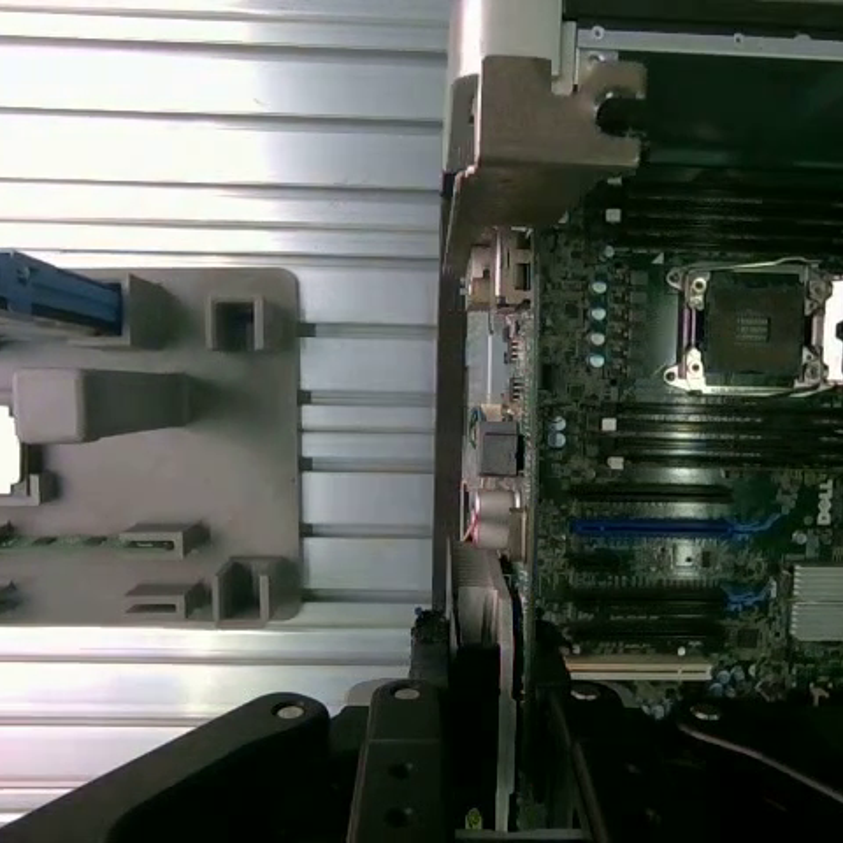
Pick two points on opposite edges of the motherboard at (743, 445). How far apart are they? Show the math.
Real size ≈ 30.3 cm
Edges: (735, 693), (753, 174)
Apparent size = √((753 - 735)² + (693 - 174)²) = 519 px
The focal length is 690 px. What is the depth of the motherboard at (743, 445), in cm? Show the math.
Distance = focal length × real size / apparent size = 690 × 30.3 / 519 = 40.3 cm
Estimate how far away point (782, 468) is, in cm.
40.1
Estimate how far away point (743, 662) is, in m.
0.41
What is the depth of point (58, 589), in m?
0.41
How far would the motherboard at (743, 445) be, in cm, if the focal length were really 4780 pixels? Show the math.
Distance = focal length × real size / apparent size = 4780 × 30.3 / 519 = 279.1 cm
